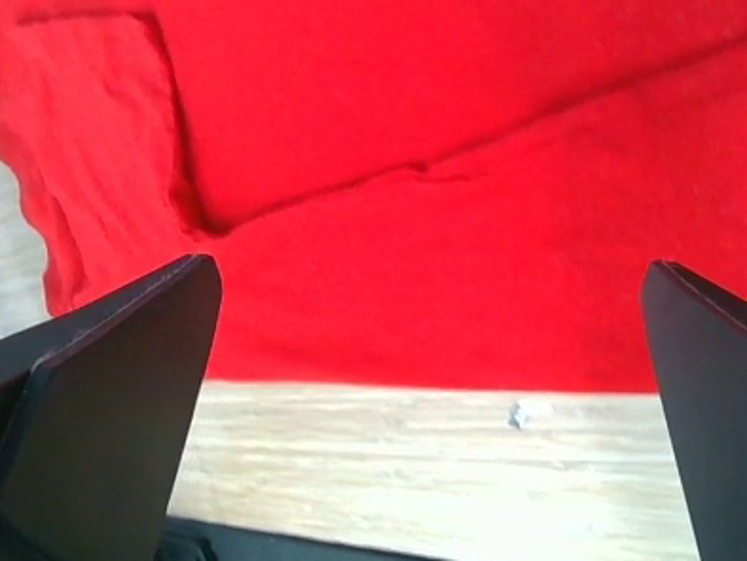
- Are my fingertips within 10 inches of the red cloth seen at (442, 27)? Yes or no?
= Yes
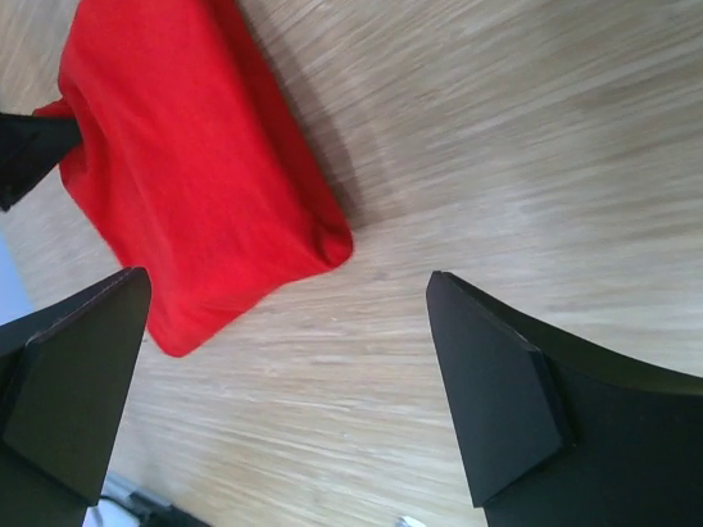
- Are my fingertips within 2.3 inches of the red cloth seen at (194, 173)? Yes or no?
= No
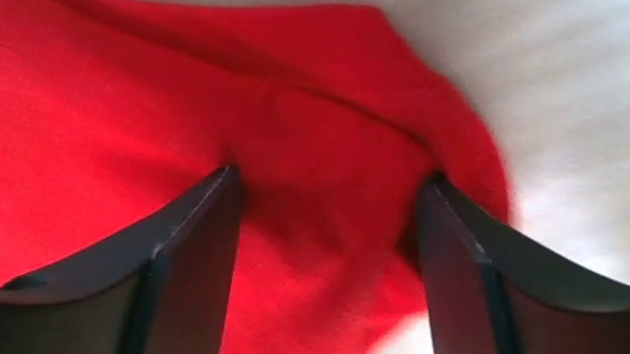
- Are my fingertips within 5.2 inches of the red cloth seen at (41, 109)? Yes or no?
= Yes
